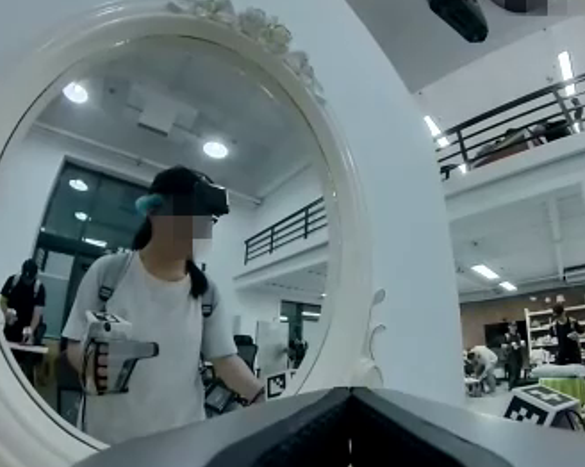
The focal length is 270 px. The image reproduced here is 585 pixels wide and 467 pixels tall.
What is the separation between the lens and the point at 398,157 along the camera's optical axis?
0.702 m

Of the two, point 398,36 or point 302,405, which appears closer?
point 302,405

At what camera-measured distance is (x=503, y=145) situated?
257.7 centimetres

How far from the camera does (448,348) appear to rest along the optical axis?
649 millimetres

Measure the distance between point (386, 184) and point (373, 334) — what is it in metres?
0.343

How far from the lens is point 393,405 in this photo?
7.9 centimetres

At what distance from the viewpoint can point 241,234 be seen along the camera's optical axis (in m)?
6.993

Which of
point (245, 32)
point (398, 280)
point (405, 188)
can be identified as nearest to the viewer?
point (245, 32)

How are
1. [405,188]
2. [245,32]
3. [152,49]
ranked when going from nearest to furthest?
[152,49] < [245,32] < [405,188]

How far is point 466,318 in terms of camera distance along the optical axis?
5.549 m

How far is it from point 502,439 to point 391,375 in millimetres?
429

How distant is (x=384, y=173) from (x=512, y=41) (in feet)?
14.504

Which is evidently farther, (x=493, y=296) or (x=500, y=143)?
(x=493, y=296)

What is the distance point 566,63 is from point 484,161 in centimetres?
252.6

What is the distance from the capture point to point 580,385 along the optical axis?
1.762m

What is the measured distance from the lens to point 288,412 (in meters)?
0.082

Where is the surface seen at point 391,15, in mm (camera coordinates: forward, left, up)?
(3086, -1247, 3127)

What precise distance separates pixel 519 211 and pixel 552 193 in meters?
0.463

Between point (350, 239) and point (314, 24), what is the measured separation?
558 mm

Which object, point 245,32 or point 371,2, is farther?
point 371,2

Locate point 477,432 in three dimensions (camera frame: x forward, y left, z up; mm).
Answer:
(53, -50, -57)

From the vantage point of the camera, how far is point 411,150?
81.6 cm

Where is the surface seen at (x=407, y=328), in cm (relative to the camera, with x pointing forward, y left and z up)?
(48.8, -22.8, -19.3)
